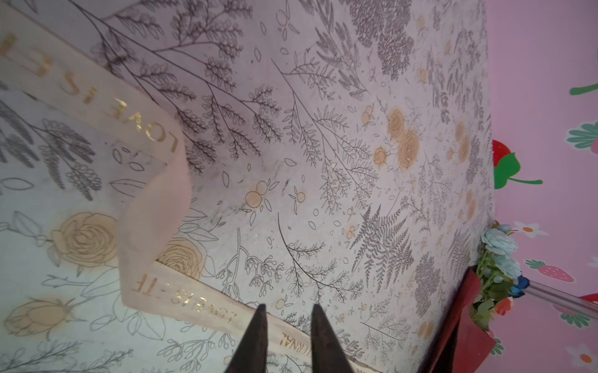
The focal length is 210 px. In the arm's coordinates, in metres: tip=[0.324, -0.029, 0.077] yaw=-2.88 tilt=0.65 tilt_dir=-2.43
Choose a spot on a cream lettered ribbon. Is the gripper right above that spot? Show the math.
Cream lettered ribbon: at (44, 69)
Where the gripper would land: (234, 254)
Gap right in the picture: about -0.076 m
Gap up in the picture: about 0.100 m
Picture right, in the arm's axes = (cos(yaw), sin(yaw)) = (cos(-2.88), sin(-2.88)) = (-0.966, -0.259)
Picture up, in the arm's axes = (-sin(yaw), cos(yaw)) = (0.259, -0.966)
Move = gap right * picture right + gap up * picture up = -0.076 * (-0.966, -0.259) + 0.100 * (0.259, -0.966) = (0.099, -0.077) m
Goal = tip + move = (0.324, -0.029) + (0.099, -0.077) = (0.423, -0.106) m
Length of the move = sqrt(0.099^2 + (-0.077)^2) = 0.125 m
Lined up (within 0.02 m)? 0.125 >= 0.02, so no
